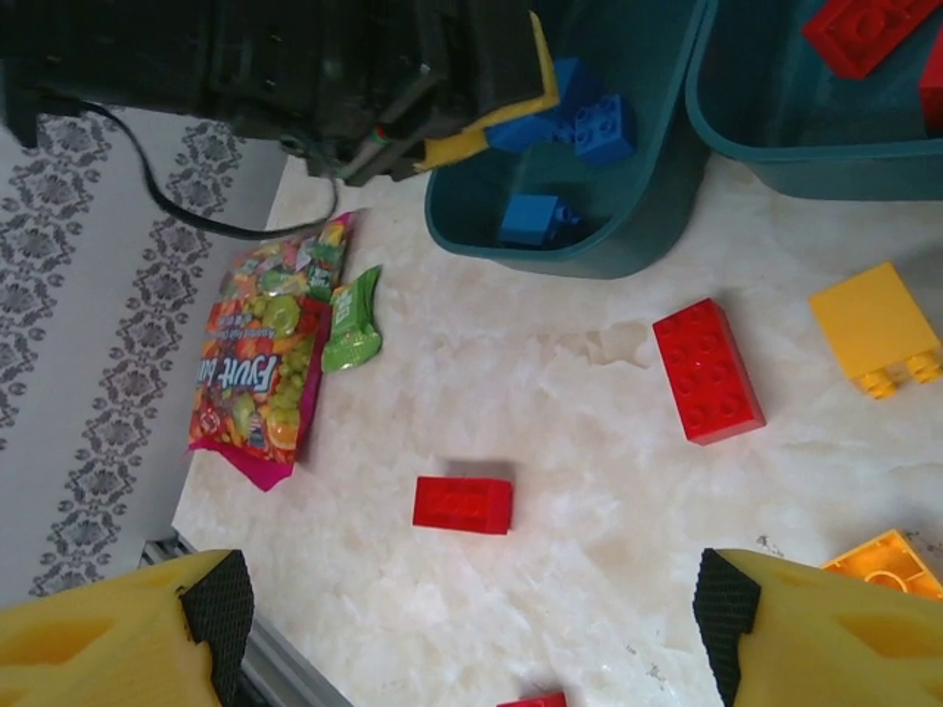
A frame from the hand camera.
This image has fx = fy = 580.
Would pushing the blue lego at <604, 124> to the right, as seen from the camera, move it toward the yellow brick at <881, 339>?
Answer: Yes
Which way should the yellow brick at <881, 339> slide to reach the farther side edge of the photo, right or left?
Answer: Left
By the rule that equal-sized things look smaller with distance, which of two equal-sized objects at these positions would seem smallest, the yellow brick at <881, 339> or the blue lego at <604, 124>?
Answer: The blue lego
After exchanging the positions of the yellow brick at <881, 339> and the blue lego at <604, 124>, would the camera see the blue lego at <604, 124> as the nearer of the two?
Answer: Yes
